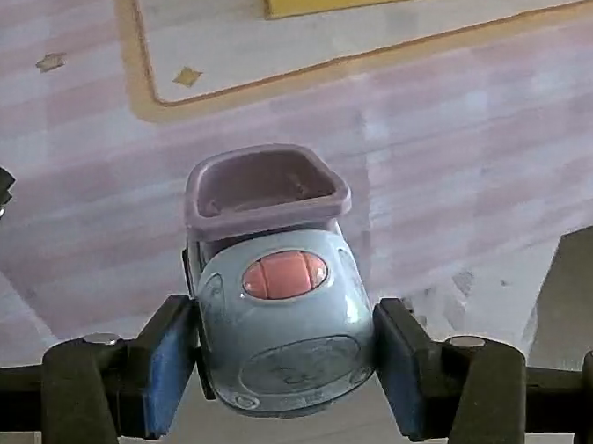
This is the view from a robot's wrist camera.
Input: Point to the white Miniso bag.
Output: I can't spot any white Miniso bag.
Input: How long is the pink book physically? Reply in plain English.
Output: I can't spot any pink book.
